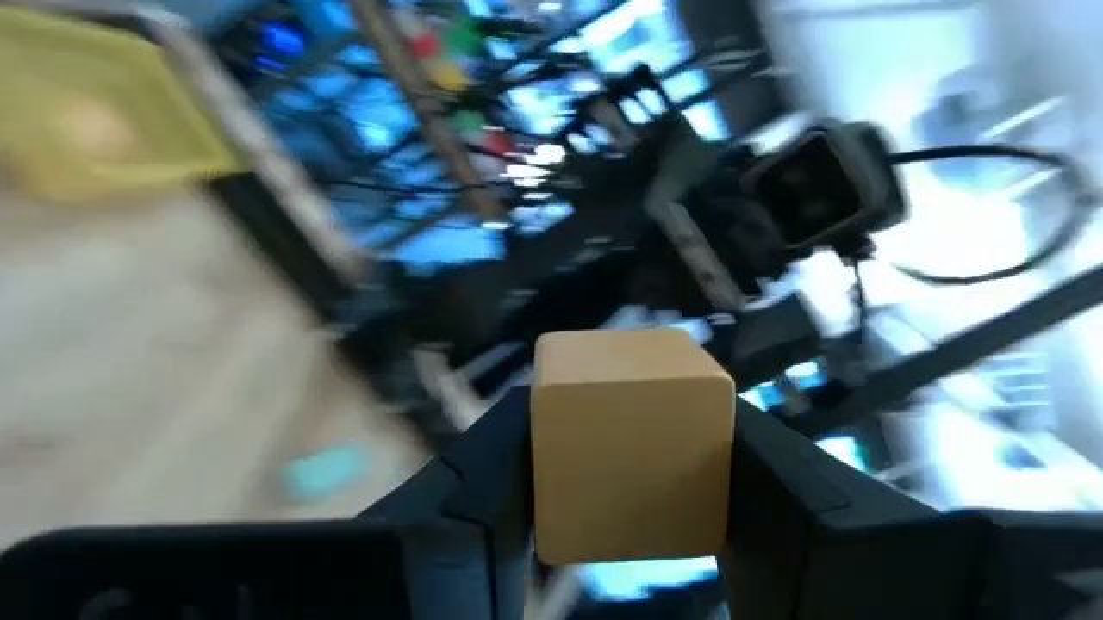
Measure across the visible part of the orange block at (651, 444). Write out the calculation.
Real span ≈ 2.9 cm
Edge pixels: (531, 449), (732, 442)
Span in pixels = sqrt((732 - 531)^2 + (449 - 442)^2) = 201 px
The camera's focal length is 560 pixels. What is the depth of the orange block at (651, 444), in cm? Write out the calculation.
Depth = focal length * real span / span in pixels = 560 * 2.9 / 201 = 8.1 cm
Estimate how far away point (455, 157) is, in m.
2.241
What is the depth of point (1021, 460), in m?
2.989
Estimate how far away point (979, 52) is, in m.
2.193
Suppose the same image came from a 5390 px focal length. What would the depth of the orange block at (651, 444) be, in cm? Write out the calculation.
Depth = focal length * real span / span in pixels = 5390 * 2.9 / 201 = 77.8 cm
